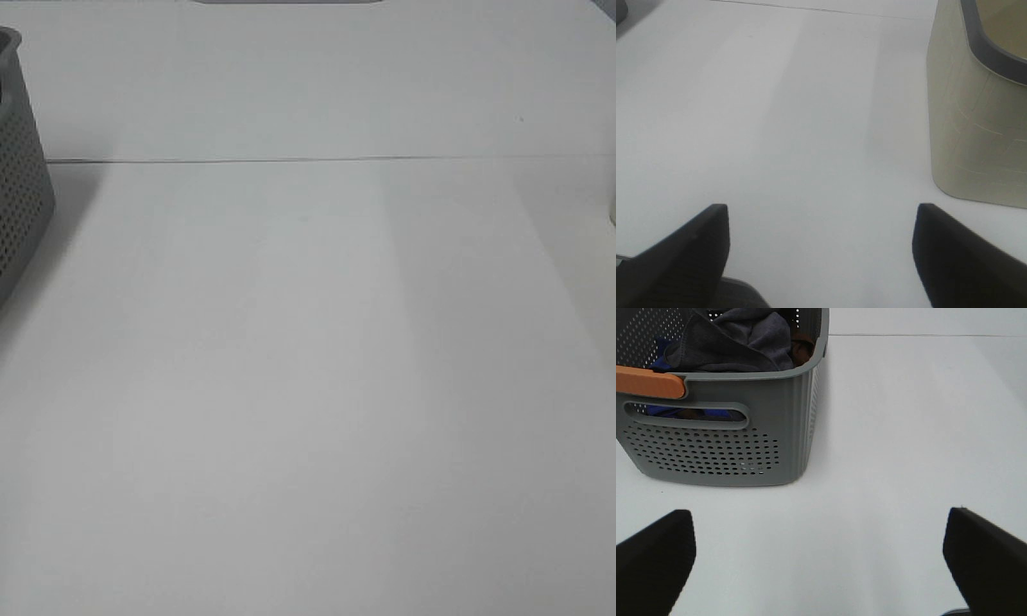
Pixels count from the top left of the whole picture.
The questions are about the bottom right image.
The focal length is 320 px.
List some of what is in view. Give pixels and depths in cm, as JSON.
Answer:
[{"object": "white table", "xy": [905, 436], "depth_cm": 50.7}]

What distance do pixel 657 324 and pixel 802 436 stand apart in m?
0.316

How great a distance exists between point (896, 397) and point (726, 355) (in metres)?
0.300

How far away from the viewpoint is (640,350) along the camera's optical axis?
454 millimetres

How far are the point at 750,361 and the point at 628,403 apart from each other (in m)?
0.173

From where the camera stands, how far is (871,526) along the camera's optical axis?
39.8 centimetres

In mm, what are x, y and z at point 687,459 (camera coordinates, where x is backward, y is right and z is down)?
(-375, -156, 13)

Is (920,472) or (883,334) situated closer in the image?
(920,472)

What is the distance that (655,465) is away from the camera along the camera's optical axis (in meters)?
0.392

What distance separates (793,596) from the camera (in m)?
0.339

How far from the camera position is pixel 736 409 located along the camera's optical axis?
0.301 metres

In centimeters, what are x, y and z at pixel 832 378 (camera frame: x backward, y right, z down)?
(-59.9, 2.2, -13.1)

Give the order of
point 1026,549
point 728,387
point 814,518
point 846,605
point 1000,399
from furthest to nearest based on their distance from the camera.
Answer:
point 1000,399 → point 814,518 → point 846,605 → point 728,387 → point 1026,549

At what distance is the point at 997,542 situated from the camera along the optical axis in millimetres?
91

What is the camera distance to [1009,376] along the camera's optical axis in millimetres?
636

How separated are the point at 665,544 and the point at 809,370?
0.724 feet

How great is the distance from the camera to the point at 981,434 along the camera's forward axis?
0.520 metres

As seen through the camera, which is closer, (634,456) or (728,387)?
(728,387)
